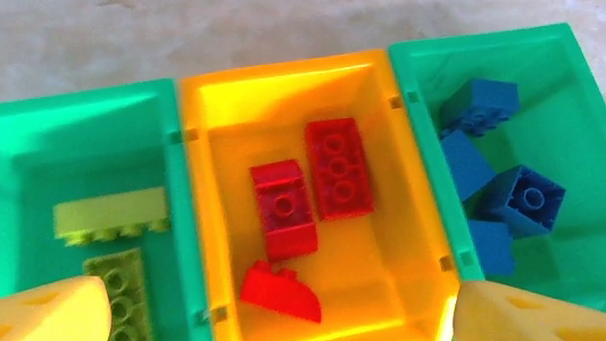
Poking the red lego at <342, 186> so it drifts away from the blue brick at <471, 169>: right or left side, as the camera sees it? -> right
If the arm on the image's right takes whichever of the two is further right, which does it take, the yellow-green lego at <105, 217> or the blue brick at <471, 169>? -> the blue brick
